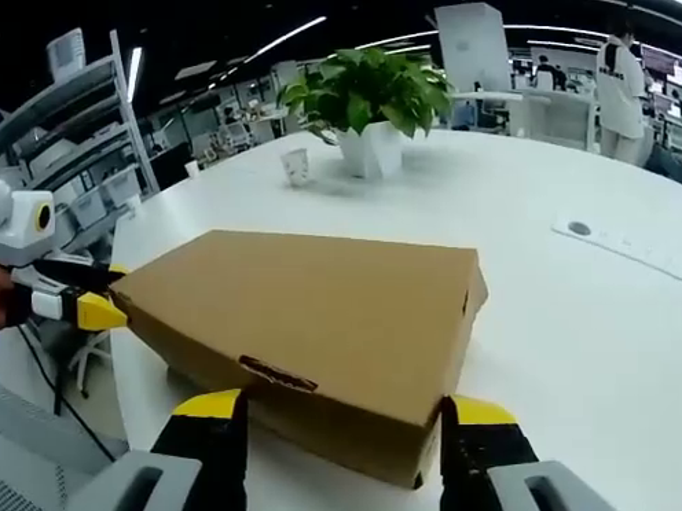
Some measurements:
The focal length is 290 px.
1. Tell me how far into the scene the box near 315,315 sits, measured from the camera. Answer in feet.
roughly 0.4 feet
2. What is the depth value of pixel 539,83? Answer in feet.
roughly 11.4 feet
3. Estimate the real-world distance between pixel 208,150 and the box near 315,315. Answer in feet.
roughly 18.2 feet
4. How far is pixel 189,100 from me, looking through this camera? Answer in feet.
roughly 16.5 feet
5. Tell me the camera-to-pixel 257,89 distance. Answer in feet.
roughly 18.0 feet
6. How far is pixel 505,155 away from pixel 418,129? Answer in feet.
roughly 1.7 feet
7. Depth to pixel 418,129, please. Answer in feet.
roughly 3.6 feet
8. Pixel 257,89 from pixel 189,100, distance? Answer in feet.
roughly 5.1 feet
